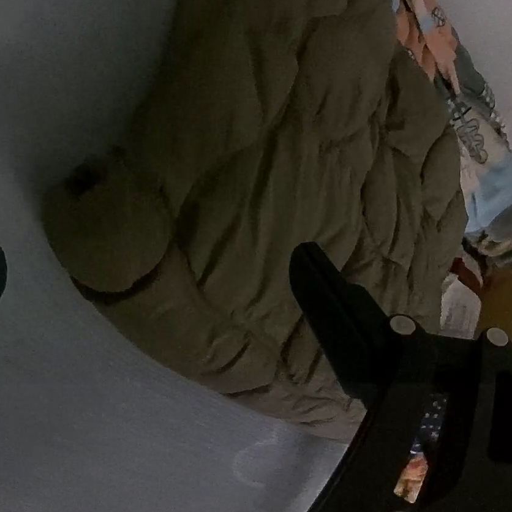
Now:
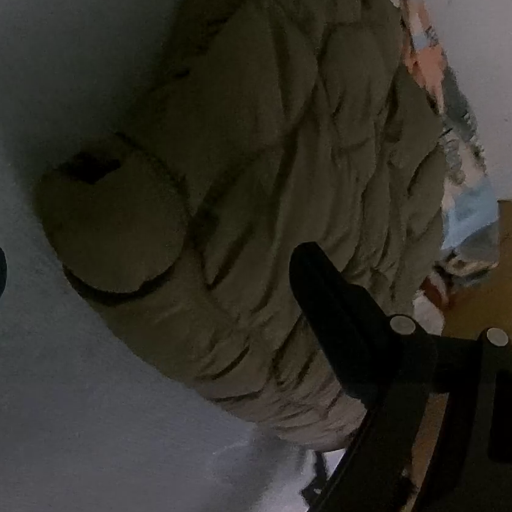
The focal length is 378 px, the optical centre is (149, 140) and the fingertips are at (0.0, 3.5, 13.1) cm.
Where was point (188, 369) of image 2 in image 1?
[193, 364]
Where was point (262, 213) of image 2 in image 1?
[244, 212]
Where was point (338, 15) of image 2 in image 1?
[321, 11]
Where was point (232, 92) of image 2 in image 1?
[205, 101]
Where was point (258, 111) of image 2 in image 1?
[234, 115]
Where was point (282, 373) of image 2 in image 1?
[291, 367]
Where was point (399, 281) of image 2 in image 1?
[416, 269]
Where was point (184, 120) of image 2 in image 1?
[163, 131]
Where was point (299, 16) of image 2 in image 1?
[274, 18]
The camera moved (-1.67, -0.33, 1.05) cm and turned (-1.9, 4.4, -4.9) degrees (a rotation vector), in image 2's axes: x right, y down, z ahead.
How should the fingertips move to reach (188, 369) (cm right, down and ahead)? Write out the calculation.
In image 1: (193, 364)
Lens distortion: large, but it mostly cancels out here
With the camera's turn undone = (193, 364) rotated by (1.9, -4.4, 4.9) degrees = (145, 348)
Disparity in x = 145 − 188 = -43 px
Pixels from centre = 145 − 149 = -4 px
Depth = (focal length × move right − pixels from centre × move ahead) ÷ disparity = (378 × (-1.67) − (-4) × 1.05) ÷ (-43) = (-631.26 − (-4.2)) ÷ (-43) = -627.06 ÷ (-43) = 14.6 cm
Right of the camera ≈ 1.7 cm
Down from the camera ≈ 10.2 cm
Offset = (right, down, depth) − fingertips = (1.7, 10.2, 14.6) − (0.0, 3.5, 13.1) = (1.7, 6.7, 1.5) cm
Is that point where the fingertips would close? no
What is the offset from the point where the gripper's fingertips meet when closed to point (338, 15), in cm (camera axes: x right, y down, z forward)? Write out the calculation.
In image 1: (321, 11)
Lens distortion: too large to triangulate
Depth ≈ 18.3 cm
Right of the camera ≈ 10.6 cm
Down from the camera ≈ -7.0 cm
Offset = (right, down, depth) − fingertips = (10.6, -7.0, 18.3) − (0.0, 3.5, 13.1) = (10.6, -10.5, 5.2) cm
Is that point where the fingertips would close? no
